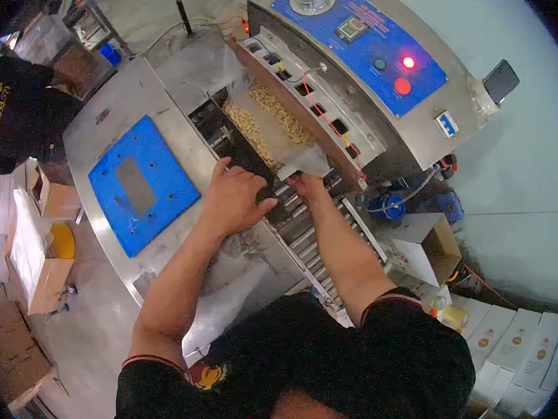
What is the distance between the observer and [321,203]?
51.9 cm

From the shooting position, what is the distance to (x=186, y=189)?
1.308ft

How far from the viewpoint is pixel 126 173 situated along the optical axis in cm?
38.1

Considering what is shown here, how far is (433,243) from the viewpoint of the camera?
3.124ft

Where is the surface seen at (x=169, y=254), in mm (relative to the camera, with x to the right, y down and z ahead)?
(-230, 92, 399)

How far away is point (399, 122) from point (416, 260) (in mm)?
930

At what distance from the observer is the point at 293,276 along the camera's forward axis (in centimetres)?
41.1

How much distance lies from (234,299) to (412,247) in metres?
1.046

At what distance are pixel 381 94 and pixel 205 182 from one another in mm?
458

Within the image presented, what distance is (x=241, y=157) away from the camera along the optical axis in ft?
3.787

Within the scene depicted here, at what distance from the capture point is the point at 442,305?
1.028 metres

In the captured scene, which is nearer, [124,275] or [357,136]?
[124,275]

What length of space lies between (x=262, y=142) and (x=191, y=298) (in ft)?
1.698

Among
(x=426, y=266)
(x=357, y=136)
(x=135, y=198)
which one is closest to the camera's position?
(x=135, y=198)

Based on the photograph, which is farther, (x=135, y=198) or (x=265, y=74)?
(x=265, y=74)

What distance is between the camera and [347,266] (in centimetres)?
38.0

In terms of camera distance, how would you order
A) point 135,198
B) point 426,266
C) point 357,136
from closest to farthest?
point 135,198 < point 357,136 < point 426,266

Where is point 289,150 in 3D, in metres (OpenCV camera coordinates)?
(0.032, -0.185, 0.661)

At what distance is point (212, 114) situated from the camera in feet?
3.869

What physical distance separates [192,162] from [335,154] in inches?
14.74

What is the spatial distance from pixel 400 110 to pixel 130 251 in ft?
2.306

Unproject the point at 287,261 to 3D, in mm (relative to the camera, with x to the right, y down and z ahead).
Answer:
(17, 102, 413)
